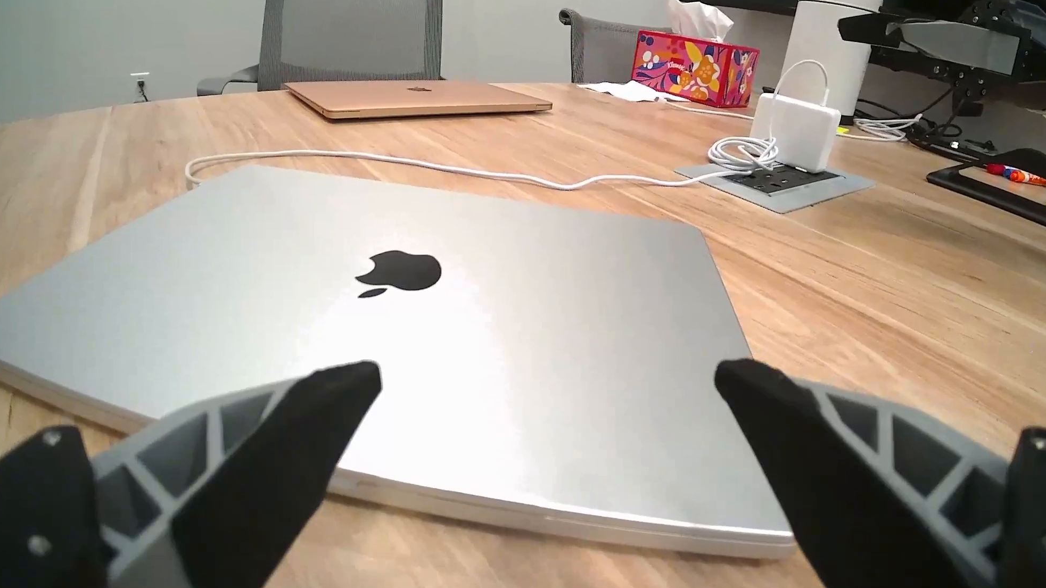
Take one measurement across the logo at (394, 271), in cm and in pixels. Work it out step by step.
True size ~ 3.9 cm
Edge pixels: (356, 277), (439, 265)
Apparent size = sqrt((439 - 356)**2 + (277 - 265)**2) = 84 px
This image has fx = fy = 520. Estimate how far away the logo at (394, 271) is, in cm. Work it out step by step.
Distance from the camera = focal length * true size / apparent size = 520 * 3.9 / 84 = 24.1 cm
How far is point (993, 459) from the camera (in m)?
0.060
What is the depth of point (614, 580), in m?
0.132
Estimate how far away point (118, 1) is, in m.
1.665
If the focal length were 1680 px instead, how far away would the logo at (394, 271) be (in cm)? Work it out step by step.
Distance from the camera = focal length * true size / apparent size = 1680 * 3.9 / 84 = 78.0 cm
